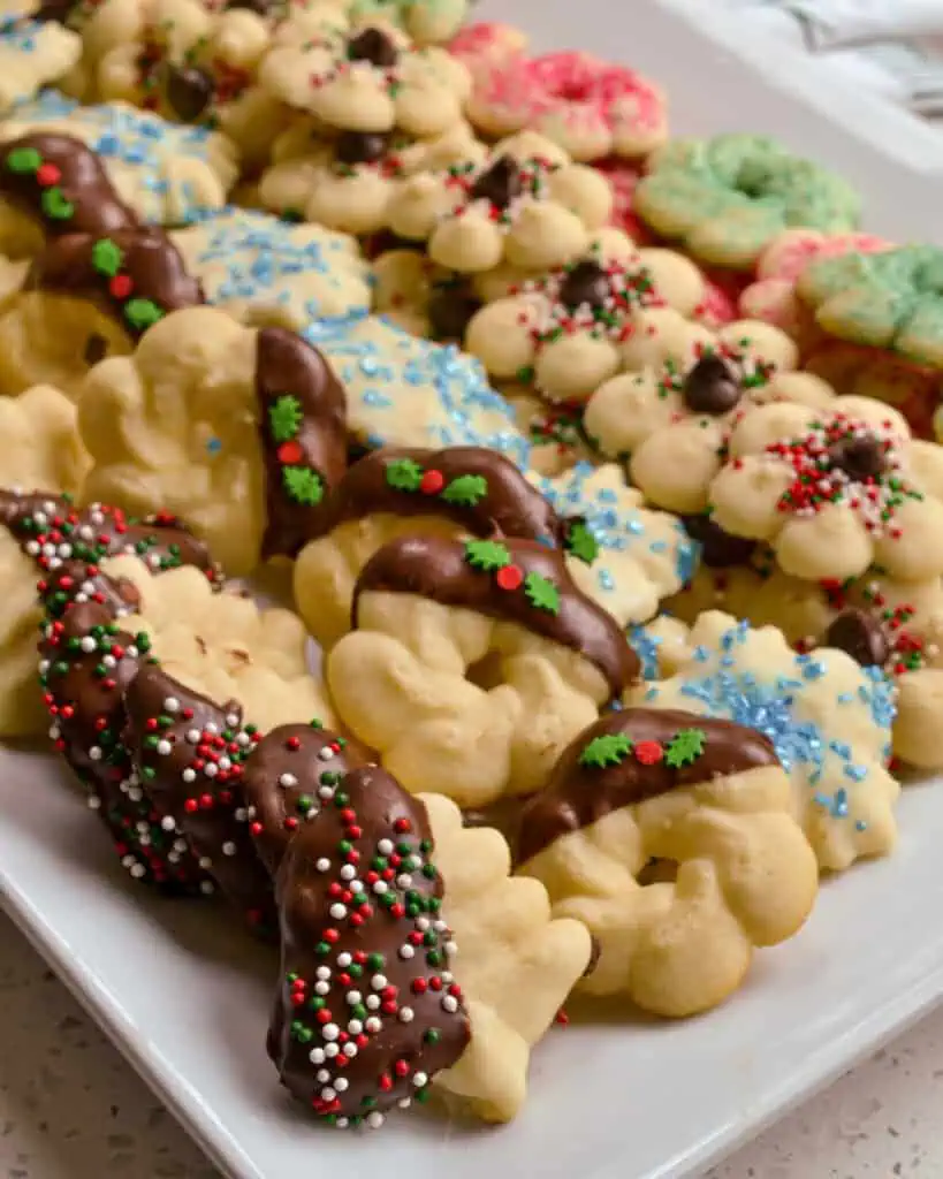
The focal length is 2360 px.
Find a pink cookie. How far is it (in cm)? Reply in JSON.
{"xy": [562, 98], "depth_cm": 50.8}
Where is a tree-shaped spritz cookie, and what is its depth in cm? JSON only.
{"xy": [402, 959], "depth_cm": 32.7}
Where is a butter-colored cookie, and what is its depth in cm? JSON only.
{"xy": [683, 827], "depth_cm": 35.0}
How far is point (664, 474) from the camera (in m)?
0.418
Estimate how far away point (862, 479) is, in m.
0.400
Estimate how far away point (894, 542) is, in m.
0.395
